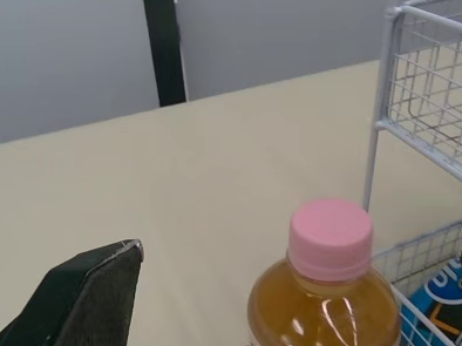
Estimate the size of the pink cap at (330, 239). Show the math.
Real size ≈ 2.8 cm
Endpoints: (290, 236), (371, 244)
Size in pixels = √((371 − 290)² + (244 − 236)²) = 81 px
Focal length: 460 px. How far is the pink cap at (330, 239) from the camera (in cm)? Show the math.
Depth = focal length × real size / size in pixels = 460 × 2.8 / 81 = 15.9 cm
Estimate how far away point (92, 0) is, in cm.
61.4
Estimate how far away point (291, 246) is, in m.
0.167
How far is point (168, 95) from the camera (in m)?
0.736
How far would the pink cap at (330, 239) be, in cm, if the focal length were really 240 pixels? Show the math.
Depth = focal length × real size / size in pixels = 240 × 2.8 / 81 = 8.3 cm
